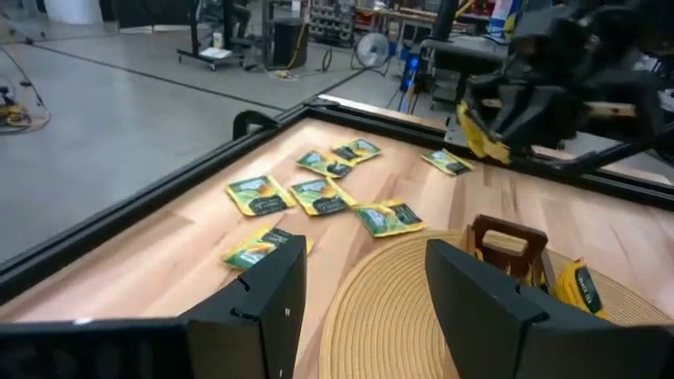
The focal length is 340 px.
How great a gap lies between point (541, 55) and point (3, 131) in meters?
3.114

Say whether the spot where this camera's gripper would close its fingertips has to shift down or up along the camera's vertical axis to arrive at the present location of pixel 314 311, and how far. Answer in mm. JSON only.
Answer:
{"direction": "down", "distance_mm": 85}

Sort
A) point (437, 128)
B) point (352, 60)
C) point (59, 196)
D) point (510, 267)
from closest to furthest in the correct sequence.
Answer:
point (510, 267) → point (437, 128) → point (59, 196) → point (352, 60)

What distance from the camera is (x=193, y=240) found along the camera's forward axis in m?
0.354

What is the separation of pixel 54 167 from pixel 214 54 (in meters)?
2.703

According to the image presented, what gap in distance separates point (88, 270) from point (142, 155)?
2200 mm

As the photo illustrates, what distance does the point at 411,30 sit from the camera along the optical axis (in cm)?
543.2

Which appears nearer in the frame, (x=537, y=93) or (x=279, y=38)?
(x=537, y=93)

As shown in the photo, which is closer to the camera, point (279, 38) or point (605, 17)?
point (605, 17)

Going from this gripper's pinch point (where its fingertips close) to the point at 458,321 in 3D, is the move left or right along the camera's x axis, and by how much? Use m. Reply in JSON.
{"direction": "right", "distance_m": 0.019}

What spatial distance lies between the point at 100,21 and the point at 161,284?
21.778ft

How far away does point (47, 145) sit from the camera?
2.164m

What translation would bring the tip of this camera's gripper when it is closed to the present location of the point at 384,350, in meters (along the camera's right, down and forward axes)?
(0.026, 0.107, 0.163)

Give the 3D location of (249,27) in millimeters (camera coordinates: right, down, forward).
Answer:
(-1232, -2233, 4595)

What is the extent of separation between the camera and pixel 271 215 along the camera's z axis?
40.9cm

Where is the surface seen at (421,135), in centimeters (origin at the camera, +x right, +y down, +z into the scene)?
(15.7, -11.0, 65.4)

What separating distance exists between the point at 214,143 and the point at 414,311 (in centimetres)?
243.1

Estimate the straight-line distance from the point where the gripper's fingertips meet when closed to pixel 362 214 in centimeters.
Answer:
32.0

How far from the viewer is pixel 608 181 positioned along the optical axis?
1.907 ft

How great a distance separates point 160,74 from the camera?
370.9 centimetres

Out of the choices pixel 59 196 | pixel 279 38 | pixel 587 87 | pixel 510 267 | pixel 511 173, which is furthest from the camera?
pixel 279 38

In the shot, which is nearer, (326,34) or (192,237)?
(192,237)

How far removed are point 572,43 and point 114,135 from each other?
9.134ft

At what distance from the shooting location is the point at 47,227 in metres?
1.543

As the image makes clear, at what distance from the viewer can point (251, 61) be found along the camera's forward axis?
4.419 m

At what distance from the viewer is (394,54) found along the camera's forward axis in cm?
531.8

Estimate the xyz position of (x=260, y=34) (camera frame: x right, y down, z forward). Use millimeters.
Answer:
(-1064, -2124, 4550)
